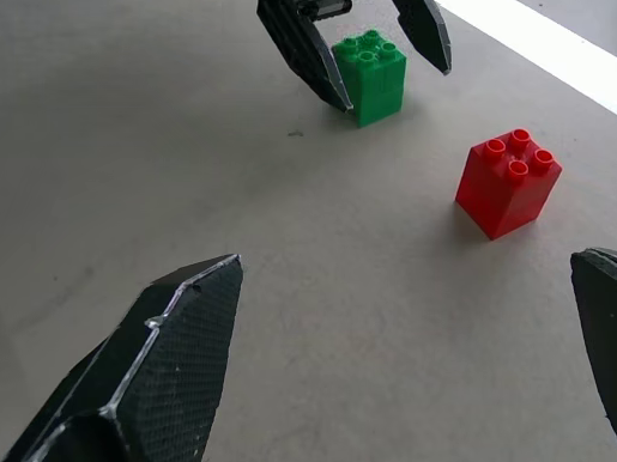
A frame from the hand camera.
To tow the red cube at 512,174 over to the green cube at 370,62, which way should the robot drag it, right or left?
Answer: left
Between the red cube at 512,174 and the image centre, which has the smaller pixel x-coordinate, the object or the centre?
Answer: the centre
